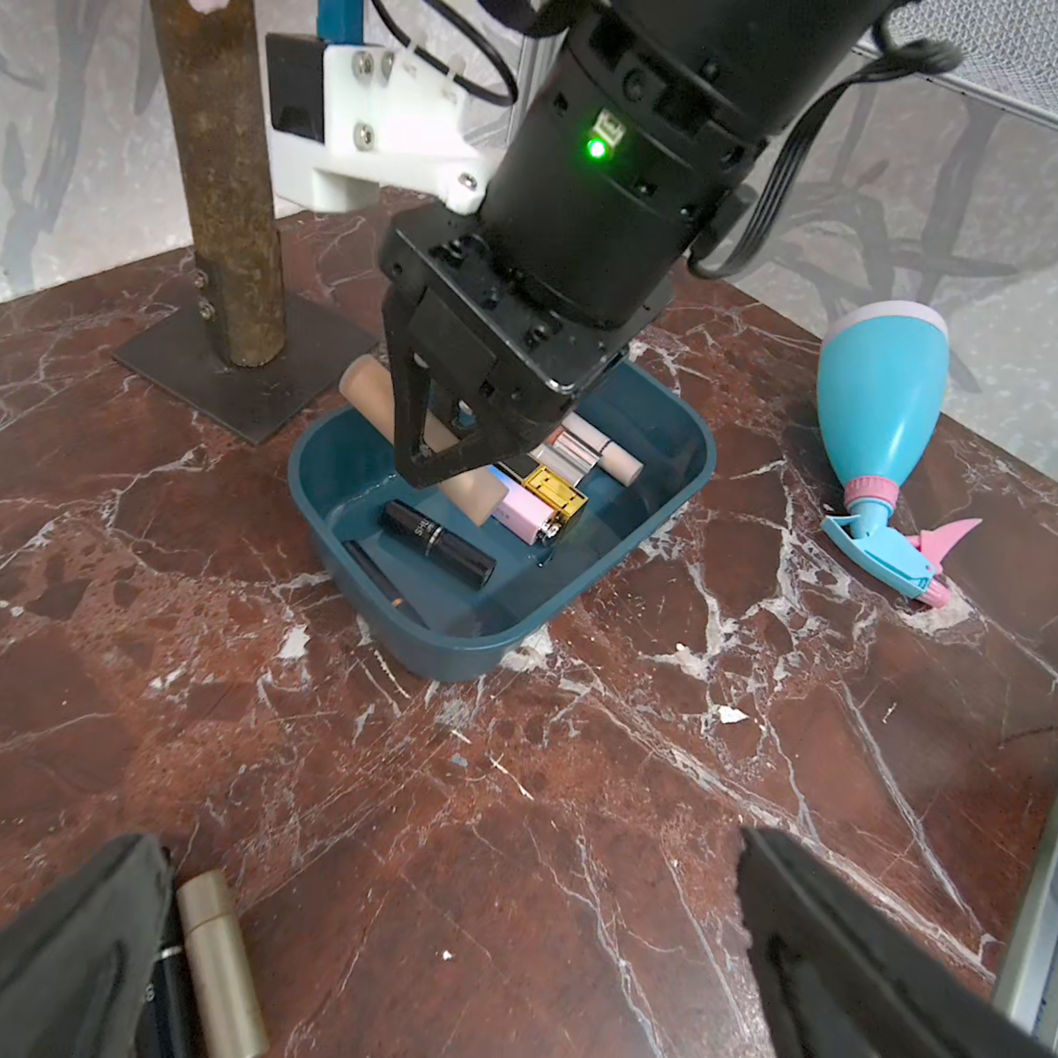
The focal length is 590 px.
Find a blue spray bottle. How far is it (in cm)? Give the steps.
Location: (887, 343)
Endpoints: (891, 301), (903, 594)
Size in the image = √((903 − 891)² + (594 − 301)²) = 293 px
Physical size ≈ 21.0 cm
Distance from the camera = focal length × physical size / size in the image = 590 × 21.0 / 293 = 42.3 cm
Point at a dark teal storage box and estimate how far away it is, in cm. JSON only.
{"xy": [346, 479], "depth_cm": 37.4}
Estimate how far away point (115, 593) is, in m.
0.333
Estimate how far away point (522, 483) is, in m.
0.389
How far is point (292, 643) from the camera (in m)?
0.329
